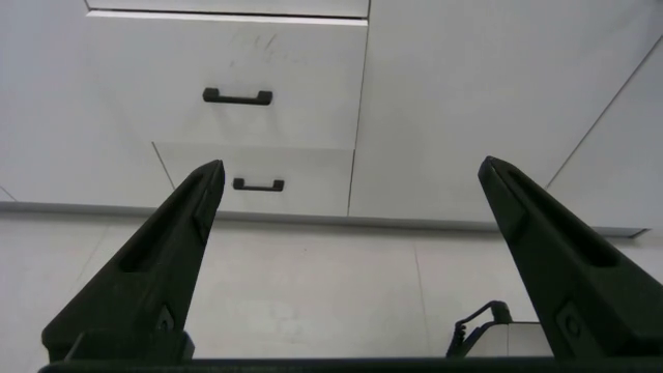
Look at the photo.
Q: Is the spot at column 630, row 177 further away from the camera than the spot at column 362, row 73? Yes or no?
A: yes
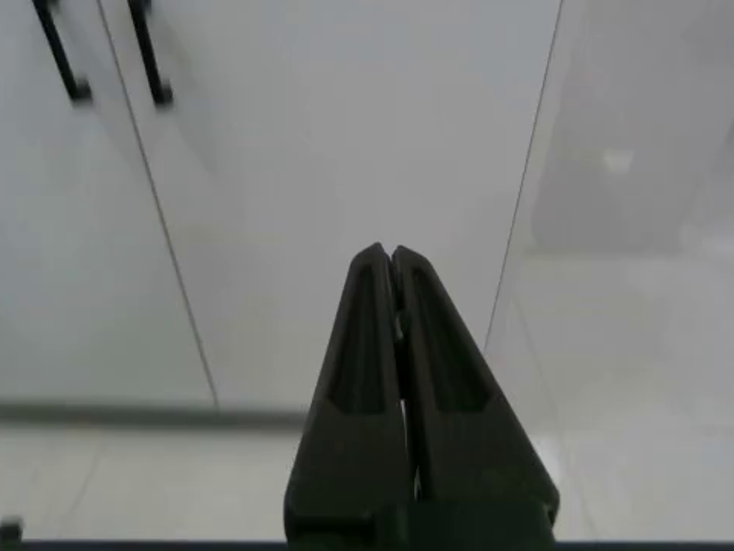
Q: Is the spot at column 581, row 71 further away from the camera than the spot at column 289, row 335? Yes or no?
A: yes
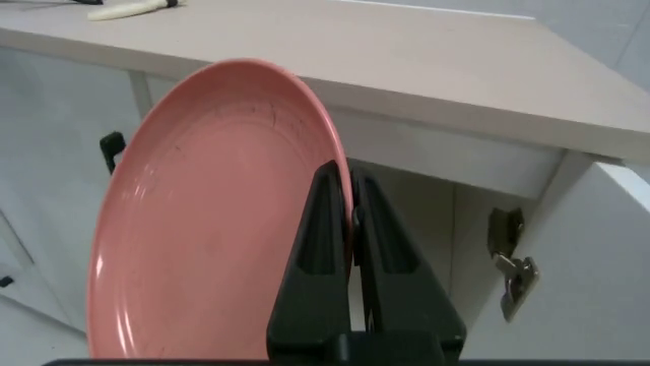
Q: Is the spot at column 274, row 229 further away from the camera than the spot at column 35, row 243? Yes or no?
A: no
